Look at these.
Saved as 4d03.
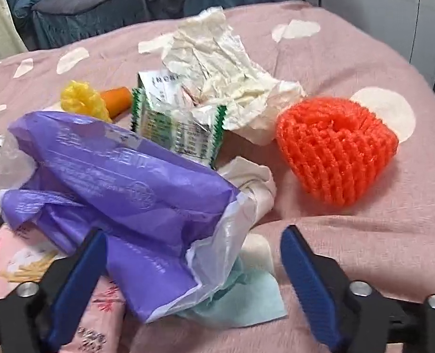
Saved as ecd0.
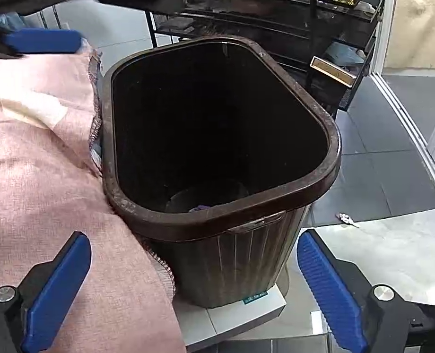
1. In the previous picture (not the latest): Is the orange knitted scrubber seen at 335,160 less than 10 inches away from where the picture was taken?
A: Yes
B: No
A
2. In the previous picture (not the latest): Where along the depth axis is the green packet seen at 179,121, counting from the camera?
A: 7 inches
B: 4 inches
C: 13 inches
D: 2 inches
A
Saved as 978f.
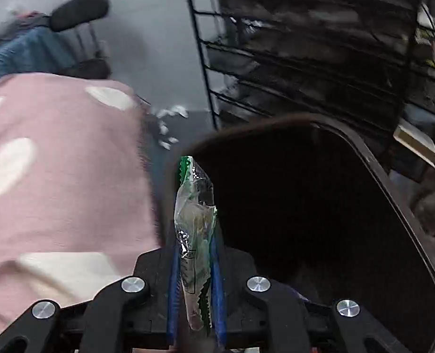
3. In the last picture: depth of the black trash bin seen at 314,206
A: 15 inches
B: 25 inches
A
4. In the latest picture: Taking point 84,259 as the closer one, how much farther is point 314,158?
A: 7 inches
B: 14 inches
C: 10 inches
A
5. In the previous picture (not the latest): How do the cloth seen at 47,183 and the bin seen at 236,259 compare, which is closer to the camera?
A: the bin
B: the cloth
B
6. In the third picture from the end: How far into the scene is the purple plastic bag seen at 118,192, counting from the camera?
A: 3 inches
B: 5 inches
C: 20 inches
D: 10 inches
B
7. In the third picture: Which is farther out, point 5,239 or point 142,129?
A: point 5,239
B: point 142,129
B
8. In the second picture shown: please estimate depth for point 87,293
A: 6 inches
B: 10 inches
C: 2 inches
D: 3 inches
A
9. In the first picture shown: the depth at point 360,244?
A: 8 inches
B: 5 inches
B
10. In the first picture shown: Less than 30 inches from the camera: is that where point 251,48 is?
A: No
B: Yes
B
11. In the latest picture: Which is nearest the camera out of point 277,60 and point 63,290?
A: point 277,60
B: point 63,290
B
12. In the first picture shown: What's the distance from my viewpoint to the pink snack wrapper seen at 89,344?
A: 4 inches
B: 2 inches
A
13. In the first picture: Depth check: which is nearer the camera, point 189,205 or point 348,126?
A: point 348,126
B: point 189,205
B
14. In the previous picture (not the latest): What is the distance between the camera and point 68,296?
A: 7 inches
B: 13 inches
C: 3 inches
C
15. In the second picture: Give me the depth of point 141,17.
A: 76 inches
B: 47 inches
B
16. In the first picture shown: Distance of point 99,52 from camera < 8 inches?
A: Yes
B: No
B
